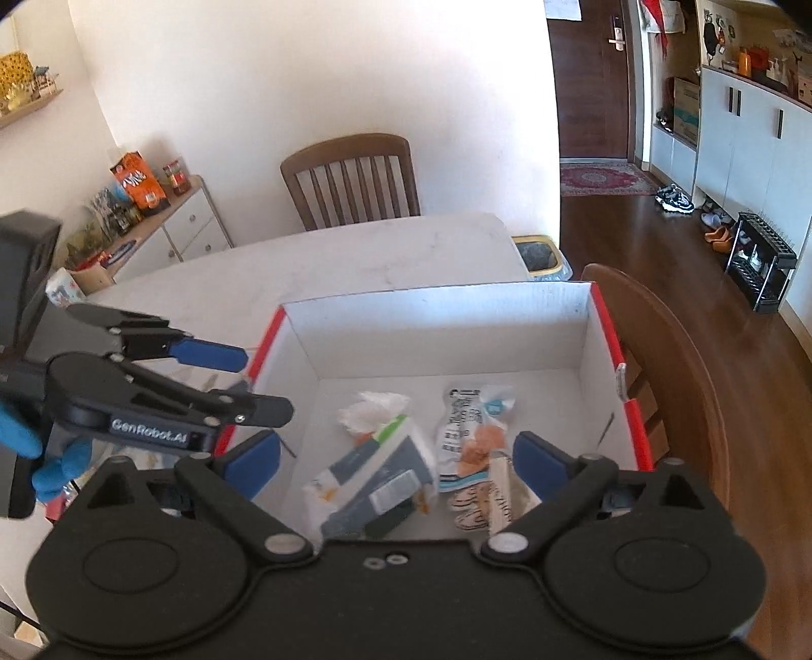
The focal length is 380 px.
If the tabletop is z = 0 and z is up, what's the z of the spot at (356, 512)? 8.4 centimetres
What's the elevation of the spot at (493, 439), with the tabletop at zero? 2.7 centimetres
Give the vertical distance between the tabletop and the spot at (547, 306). 9.4 centimetres
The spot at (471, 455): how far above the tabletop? 3.0 centimetres
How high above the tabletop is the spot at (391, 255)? 0.0 centimetres
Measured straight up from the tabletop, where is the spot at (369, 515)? 8.5 centimetres
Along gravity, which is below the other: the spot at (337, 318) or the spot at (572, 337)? the spot at (572, 337)
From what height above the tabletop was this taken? 30.9 centimetres
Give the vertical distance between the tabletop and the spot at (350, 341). 6.5 centimetres
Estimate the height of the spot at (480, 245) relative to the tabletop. 0.0 centimetres
